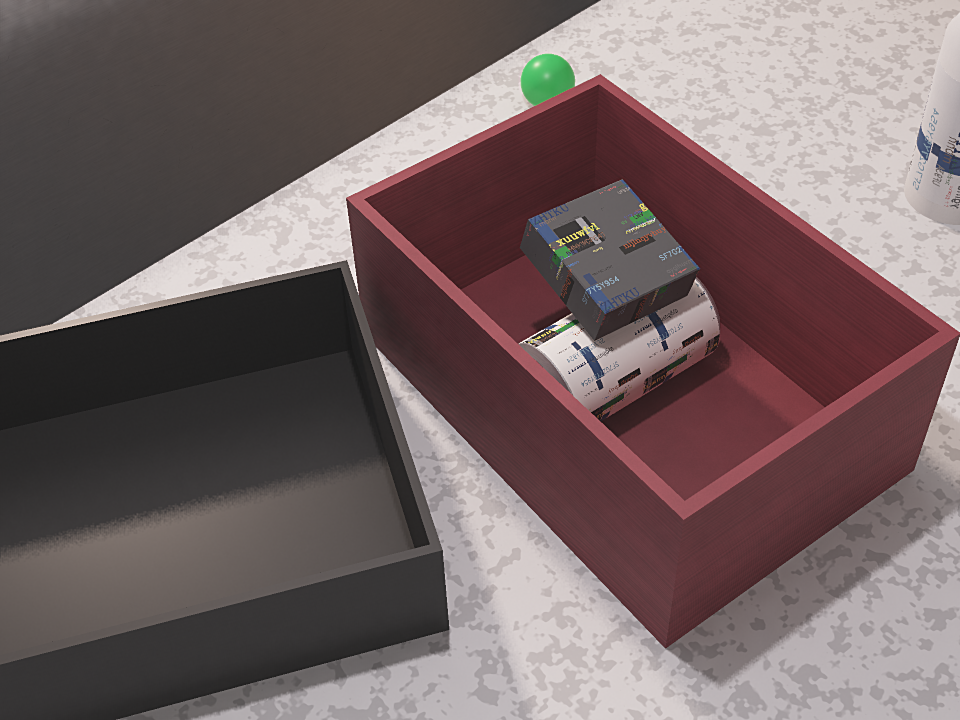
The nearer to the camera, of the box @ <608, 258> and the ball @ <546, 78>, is the box.
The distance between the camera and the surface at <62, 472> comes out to 823 mm.
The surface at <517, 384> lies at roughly 730 mm from the camera.
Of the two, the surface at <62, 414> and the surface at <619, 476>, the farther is the surface at <62, 414>.
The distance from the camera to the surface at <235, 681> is 720 mm.
